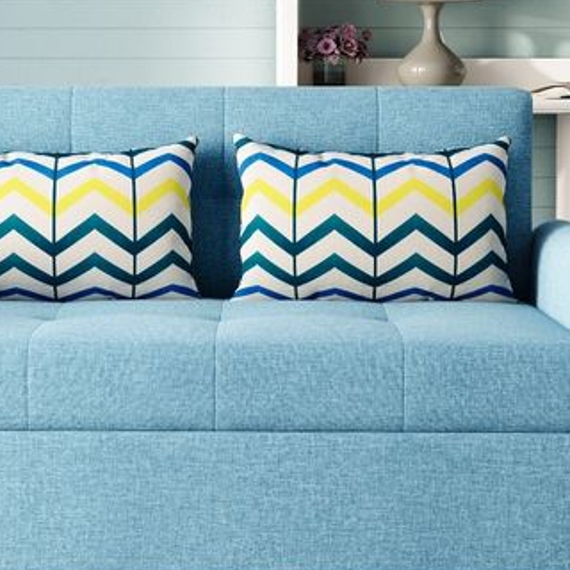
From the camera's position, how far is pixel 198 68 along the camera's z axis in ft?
15.4

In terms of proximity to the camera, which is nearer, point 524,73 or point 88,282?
point 88,282

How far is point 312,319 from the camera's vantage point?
2.63 m

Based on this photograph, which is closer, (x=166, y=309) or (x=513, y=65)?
(x=166, y=309)

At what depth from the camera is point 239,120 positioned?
3169 millimetres

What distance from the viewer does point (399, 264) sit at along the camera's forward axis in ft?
9.70

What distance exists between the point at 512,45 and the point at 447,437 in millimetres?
2553

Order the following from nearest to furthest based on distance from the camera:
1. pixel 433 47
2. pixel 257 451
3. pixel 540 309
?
1. pixel 257 451
2. pixel 540 309
3. pixel 433 47

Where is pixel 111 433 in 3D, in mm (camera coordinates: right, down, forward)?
(-280, 239, 2444)

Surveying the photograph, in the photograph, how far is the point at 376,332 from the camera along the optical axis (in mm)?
2516

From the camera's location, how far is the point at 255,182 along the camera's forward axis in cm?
301

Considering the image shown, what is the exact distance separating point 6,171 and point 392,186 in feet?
2.51

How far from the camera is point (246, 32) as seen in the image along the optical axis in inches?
185

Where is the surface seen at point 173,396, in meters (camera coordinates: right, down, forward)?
(-0.18, 0.18, 2.44)

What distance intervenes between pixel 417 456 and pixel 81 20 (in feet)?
8.61

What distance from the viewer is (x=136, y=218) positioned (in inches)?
117

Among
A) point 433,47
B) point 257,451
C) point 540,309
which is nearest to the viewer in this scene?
point 257,451

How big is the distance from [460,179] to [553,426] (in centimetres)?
69

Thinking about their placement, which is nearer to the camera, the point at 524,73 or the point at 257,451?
the point at 257,451

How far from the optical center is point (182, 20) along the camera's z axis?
468 centimetres

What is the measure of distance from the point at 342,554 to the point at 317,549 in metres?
0.04

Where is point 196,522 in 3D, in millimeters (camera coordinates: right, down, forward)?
(-142, 381, 2453)

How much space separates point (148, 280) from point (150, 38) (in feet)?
6.09
